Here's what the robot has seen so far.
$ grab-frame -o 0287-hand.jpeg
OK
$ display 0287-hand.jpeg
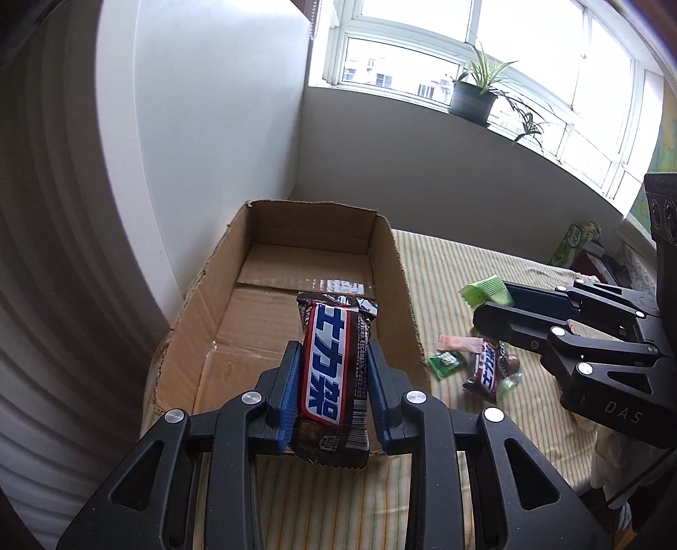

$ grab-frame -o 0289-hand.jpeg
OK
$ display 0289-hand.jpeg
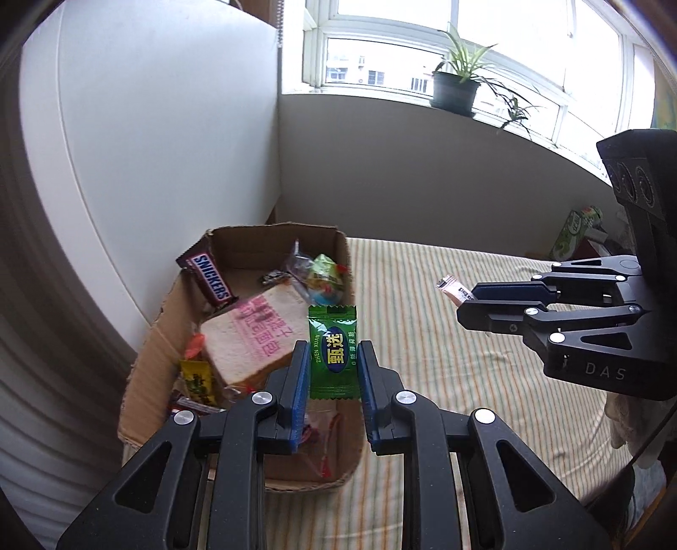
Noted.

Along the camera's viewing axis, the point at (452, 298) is 0.140 m out.
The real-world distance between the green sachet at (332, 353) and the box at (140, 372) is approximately 0.160 m.
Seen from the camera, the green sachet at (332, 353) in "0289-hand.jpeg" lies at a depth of 0.113 m.
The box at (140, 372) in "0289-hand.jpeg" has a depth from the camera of 0.152 m.
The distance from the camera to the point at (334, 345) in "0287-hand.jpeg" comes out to 0.106 m.
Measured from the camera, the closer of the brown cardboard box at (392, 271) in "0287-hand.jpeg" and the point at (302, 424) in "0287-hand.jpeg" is the point at (302, 424) in "0287-hand.jpeg".
